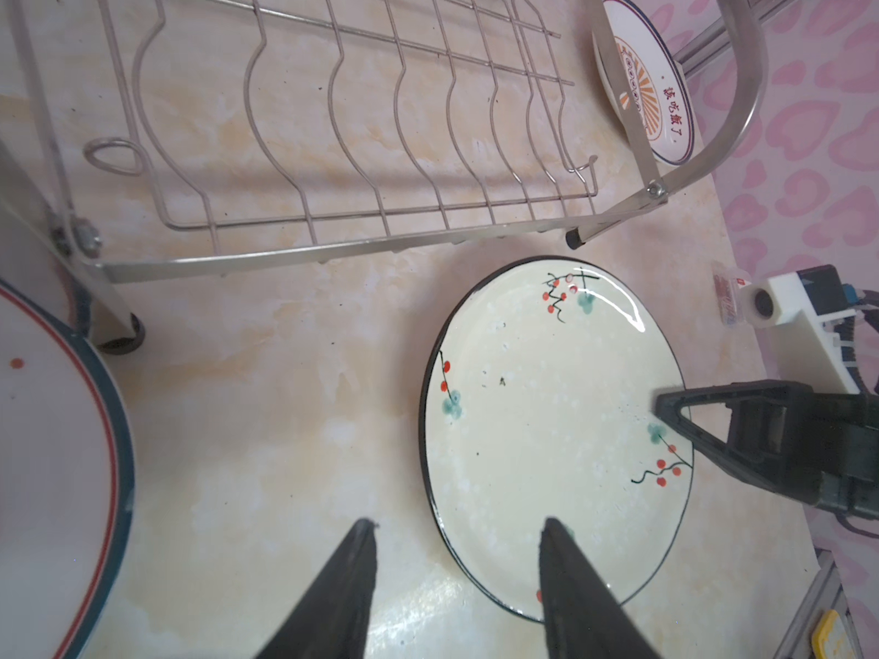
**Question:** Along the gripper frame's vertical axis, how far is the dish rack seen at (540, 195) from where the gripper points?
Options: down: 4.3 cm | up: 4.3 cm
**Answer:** up: 4.3 cm

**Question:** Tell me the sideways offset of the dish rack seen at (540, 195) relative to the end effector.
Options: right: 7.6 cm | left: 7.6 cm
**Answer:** right: 7.6 cm

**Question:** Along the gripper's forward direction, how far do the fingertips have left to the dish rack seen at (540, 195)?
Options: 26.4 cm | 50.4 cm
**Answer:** 26.4 cm

